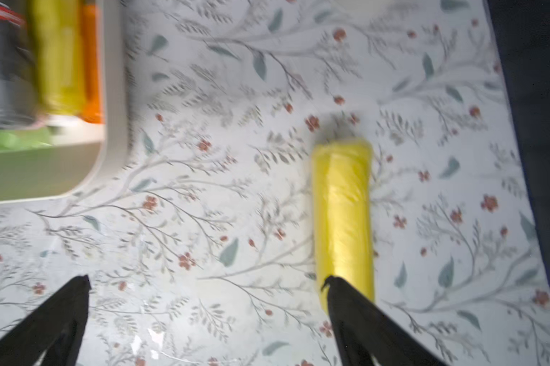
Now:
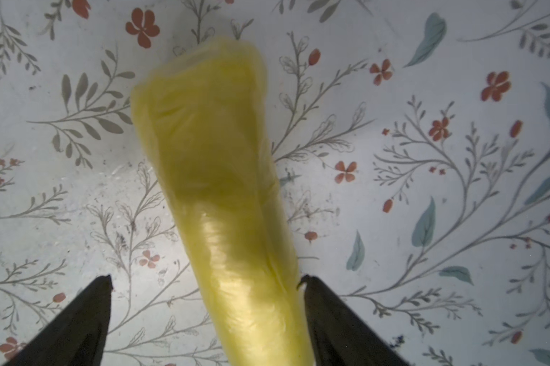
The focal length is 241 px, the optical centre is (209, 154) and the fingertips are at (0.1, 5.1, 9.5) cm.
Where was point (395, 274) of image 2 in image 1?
[426, 301]
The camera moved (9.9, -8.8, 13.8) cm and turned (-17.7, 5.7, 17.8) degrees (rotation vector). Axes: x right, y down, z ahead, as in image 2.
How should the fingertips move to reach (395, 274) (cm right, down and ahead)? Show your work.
In image 1: (426, 301)
Lens distortion: small
With the camera's turn undone = (426, 301) rotated by (17.7, -5.7, -17.8) degrees = (389, 151)
Disparity in y = 151 − 274 = -123 px
Pixels from centre = 151 − 154 = -3 px
Depth = (focal length × move down − pixels from centre × move ahead) ÷ disparity = (241 × (-8.8) − (-3) × 13.8) ÷ (-123) = (-2120.8 − (-41.4)) ÷ (-123) = -2079.4 ÷ (-123) = 16.9 cm
Right of the camera ≈ 13.1 cm
Down from the camera ≈ 7.9 cm
Offset = (right, down, depth) − fingertips = (13.1, 7.9, 16.9) − (0.1, 5.1, 9.5) = (13.0, 2.8, 7.4) cm
Between the fingers? no
